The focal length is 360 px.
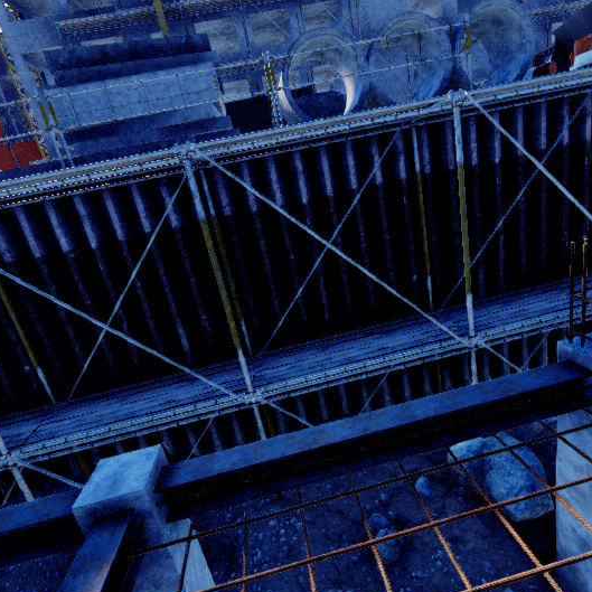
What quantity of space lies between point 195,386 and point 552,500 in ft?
20.2

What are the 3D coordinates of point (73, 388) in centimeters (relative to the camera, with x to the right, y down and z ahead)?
(-446, 187, 728)

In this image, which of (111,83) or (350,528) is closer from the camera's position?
(350,528)

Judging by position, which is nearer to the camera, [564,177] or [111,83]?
[564,177]

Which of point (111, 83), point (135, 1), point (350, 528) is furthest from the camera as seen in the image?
point (135, 1)

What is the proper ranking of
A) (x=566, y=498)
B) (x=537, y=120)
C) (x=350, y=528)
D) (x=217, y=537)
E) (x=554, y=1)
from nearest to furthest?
(x=566, y=498)
(x=350, y=528)
(x=217, y=537)
(x=537, y=120)
(x=554, y=1)

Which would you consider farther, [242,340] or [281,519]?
[242,340]

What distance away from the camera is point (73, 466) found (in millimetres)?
7779

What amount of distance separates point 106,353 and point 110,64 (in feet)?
24.2

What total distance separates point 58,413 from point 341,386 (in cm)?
570

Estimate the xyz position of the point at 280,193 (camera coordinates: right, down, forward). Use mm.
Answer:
(-293, -1952, 6868)

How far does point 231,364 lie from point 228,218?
3.08 m

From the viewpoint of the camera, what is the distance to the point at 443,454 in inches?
267

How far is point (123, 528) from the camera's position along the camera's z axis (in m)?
2.89

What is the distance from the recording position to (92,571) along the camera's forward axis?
2.58m

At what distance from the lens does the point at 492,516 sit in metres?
5.47

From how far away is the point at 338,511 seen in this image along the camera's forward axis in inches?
245

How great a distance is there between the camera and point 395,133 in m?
6.76

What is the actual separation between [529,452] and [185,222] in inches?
282

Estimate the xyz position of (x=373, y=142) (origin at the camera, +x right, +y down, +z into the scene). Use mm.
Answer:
(1471, -2905, 6823)

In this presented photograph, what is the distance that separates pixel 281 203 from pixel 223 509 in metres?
5.94

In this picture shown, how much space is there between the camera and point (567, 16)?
28.9 meters

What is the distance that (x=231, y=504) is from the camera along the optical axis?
3.35m
